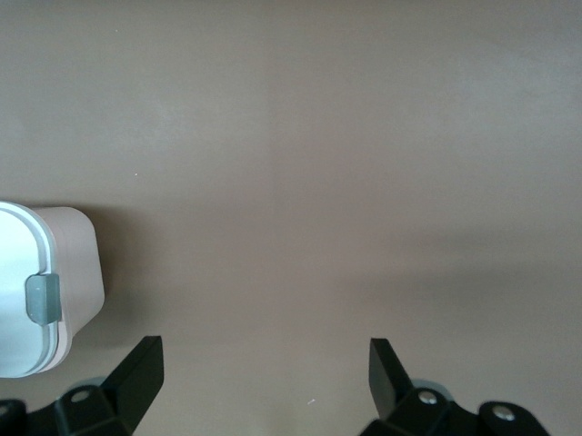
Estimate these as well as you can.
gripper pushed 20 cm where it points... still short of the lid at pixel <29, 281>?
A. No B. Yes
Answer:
B
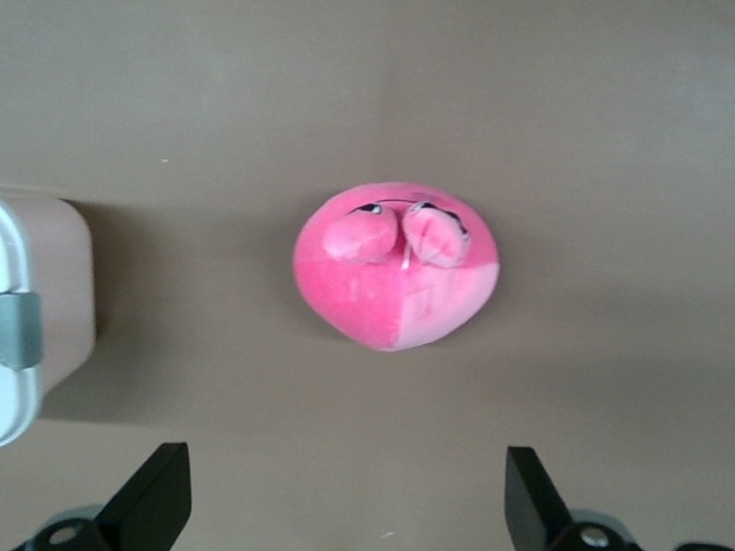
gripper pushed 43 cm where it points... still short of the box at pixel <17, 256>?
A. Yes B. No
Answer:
B
